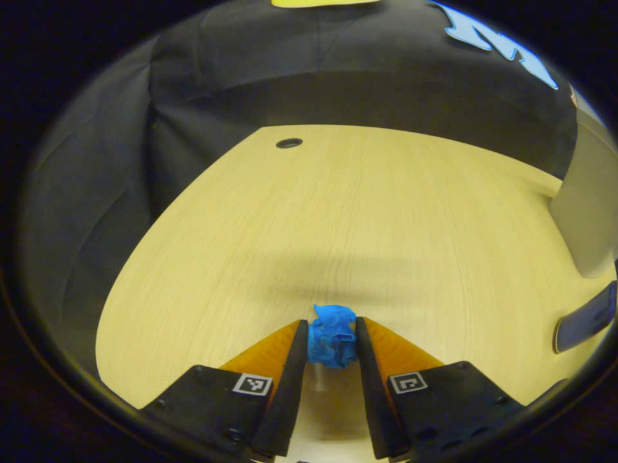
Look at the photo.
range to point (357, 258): 194mm
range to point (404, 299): 157mm
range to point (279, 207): 257mm
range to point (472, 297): 142mm
